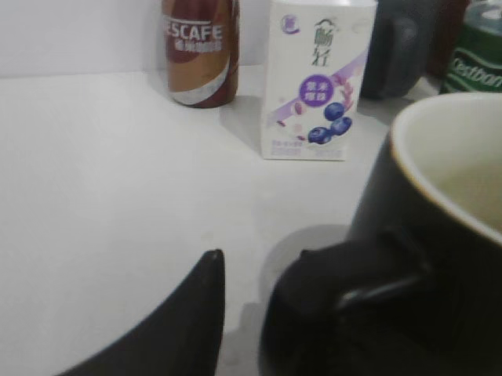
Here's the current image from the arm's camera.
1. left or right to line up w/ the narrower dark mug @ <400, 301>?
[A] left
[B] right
[B]
